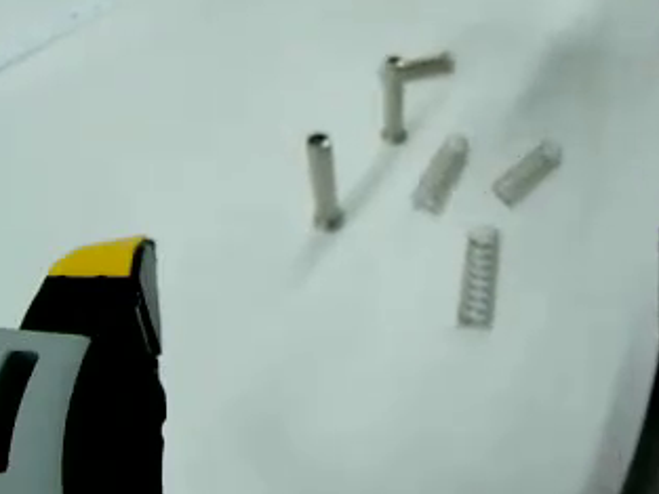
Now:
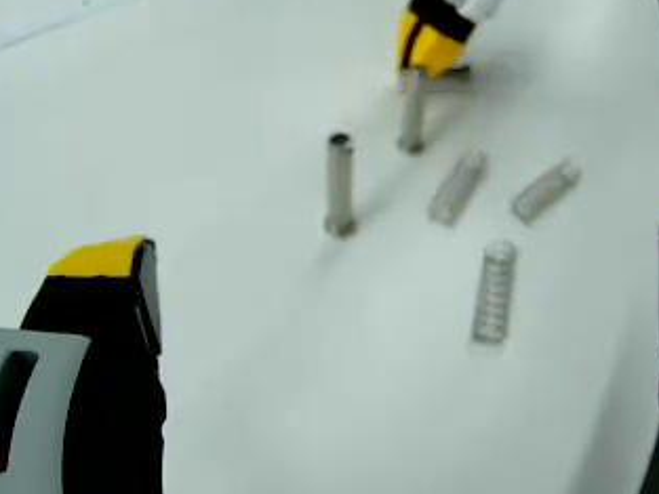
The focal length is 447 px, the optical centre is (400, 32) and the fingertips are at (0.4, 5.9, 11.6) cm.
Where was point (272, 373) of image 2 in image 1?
[268, 368]
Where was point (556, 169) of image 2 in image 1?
[538, 149]
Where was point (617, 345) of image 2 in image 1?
[605, 327]
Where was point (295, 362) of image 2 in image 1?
[289, 356]
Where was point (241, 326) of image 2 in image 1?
[236, 326]
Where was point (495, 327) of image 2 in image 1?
[481, 311]
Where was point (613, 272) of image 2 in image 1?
[599, 252]
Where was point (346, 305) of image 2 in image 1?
[336, 298]
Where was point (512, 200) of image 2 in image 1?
[495, 183]
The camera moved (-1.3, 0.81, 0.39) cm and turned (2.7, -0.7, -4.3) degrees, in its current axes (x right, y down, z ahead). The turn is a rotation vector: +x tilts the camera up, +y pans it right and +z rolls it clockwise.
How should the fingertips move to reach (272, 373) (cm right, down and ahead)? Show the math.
Same point in image 1: (268, 368)
Lens distortion: too large to triangulate
Depth ≈ 13.4 cm
Right of the camera ≈ -5.1 cm
Down from the camera ≈ 13.6 cm
From the fingertips = (right, down, depth) - fingertips = (-5.1, 13.6, 13.4) - (0.4, 5.9, 11.6) = (-5.5, 7.7, 1.8) cm
Between the fingers? no
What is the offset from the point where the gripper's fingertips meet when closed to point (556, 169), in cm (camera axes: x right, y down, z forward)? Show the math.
Same point in image 1: (538, 149)
Lens distortion: too large to triangulate
Depth ≈ 25.7 cm
Right of the camera ≈ 9.7 cm
Down from the camera ≈ 8.6 cm
From the fingertips = (right, down, depth) - fingertips = (9.7, 8.6, 25.7) - (0.4, 5.9, 11.6) = (9.3, 2.7, 14.1) cm
Between the fingers? no
